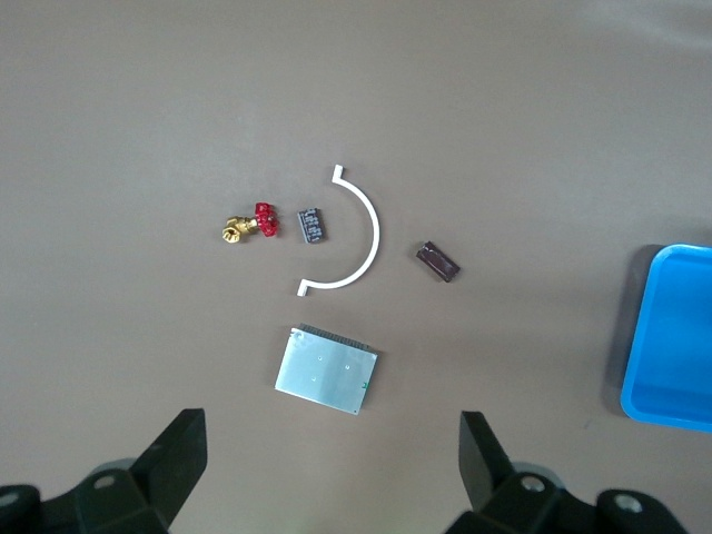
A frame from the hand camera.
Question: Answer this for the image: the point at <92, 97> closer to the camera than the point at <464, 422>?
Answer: no

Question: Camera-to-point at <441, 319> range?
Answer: ~65.2cm

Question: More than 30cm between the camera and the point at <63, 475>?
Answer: yes

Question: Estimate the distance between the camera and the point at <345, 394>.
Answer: ~63.4cm

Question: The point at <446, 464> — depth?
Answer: ~67.7cm

